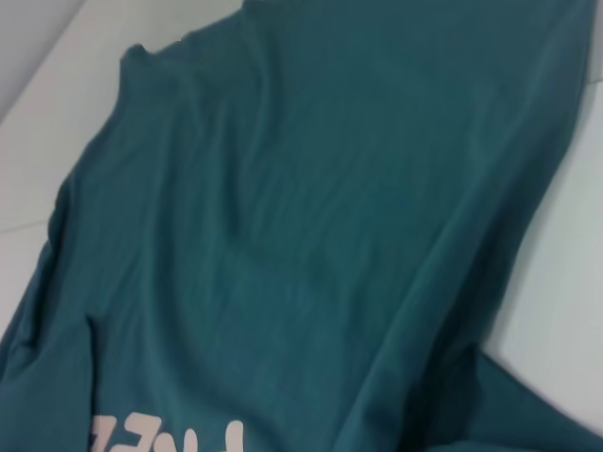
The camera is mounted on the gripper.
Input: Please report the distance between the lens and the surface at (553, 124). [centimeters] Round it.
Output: 34 centimeters.
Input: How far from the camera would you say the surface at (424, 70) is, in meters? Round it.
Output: 0.44 meters.
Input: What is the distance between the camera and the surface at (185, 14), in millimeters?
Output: 792 millimeters.
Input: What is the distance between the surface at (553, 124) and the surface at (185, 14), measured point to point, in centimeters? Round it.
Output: 56 centimeters.
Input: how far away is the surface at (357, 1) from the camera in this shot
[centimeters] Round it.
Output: 56 centimeters.
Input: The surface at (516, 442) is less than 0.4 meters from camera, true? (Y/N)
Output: Y.
